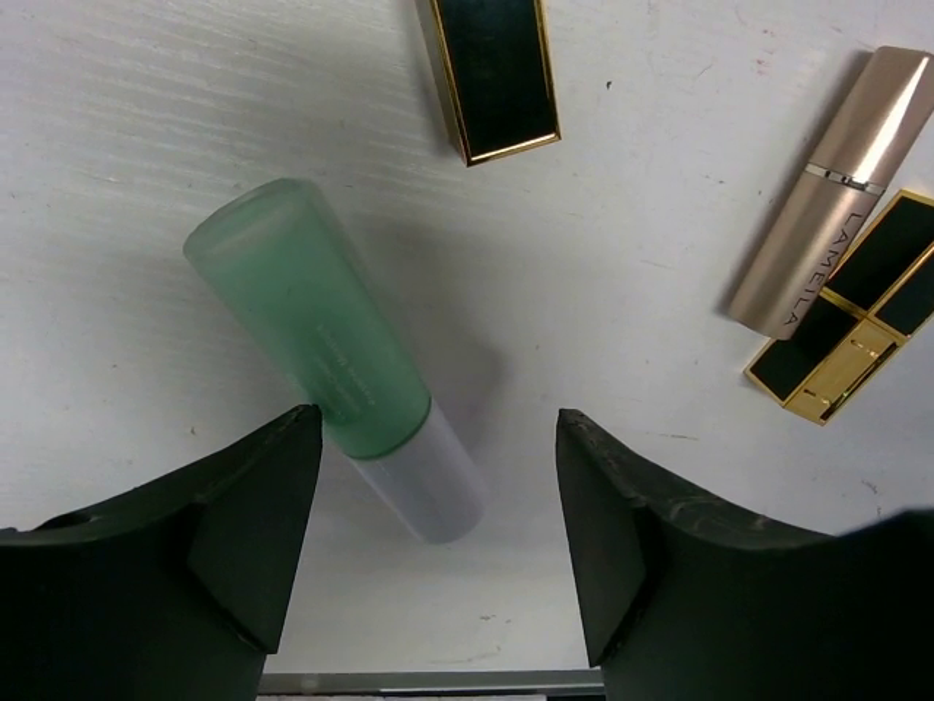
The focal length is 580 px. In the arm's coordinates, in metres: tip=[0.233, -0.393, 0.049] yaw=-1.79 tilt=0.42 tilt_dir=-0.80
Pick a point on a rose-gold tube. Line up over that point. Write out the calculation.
Rose-gold tube: pixel (873, 130)
Going straight down, the gripper lands at: (428, 399)
Offset right in the image ≈ 0.121 m
Offset up in the image ≈ 0.065 m
Image right, in the arm's axes = (cos(yaw), sin(yaw)) = (cos(-1.79), sin(-1.79)) = (-0.217, -0.976)
Image up, in the arm's axes = (-sin(yaw), cos(yaw)) = (0.976, -0.217)
Move = offset right * image right + offset up * image up = 0.121 * (-0.217, -0.976) + 0.065 * (0.976, -0.217) = (0.037, -0.132) m
Target = tip + move = (0.233, -0.393) + (0.037, -0.132) = (0.270, -0.525) m
Distance to move = sqrt(0.037^2 + (-0.132)^2) = 0.137 m
Lined up already (within 0.02 m)? 0.137 >= 0.02, so no
